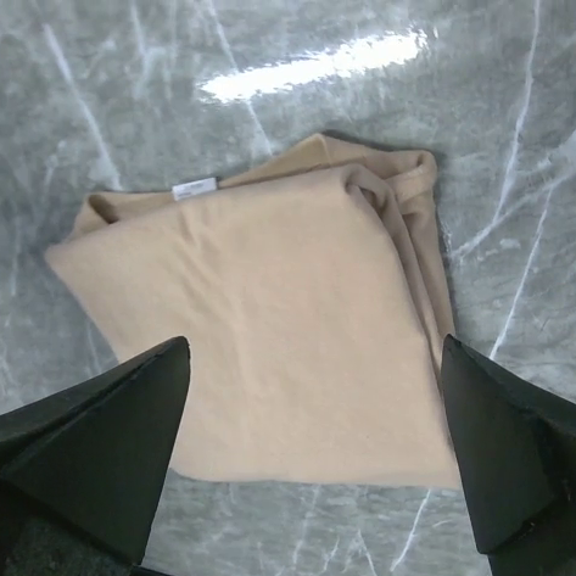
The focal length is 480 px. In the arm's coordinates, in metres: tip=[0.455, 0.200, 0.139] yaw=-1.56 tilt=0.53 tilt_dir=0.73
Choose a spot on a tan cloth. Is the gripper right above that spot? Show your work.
Tan cloth: pixel (300, 274)
Spot straight below the gripper: (387, 250)
Error right in the picture ≈ -0.047 m
Error up in the picture ≈ -0.022 m
Picture right, in the arm's axes = (cos(yaw), sin(yaw)) = (cos(-1.56), sin(-1.56)) = (0.011, -1.000)
Picture up, in the arm's axes = (-sin(yaw), cos(yaw)) = (1.000, 0.011)
Move = error right × picture right + error up × picture up = -0.047 × (0.011, -1.000) + (-0.022) × (1.000, 0.011) = (-0.023, 0.047) m
Target = tip + move = (0.455, 0.200) + (-0.023, 0.047) = (0.432, 0.247) m
Distance to move = √((-0.023)² + 0.047²) = 0.052 m
Lined up (within 0.02 m)? 0.052 ≥ 0.02, so no
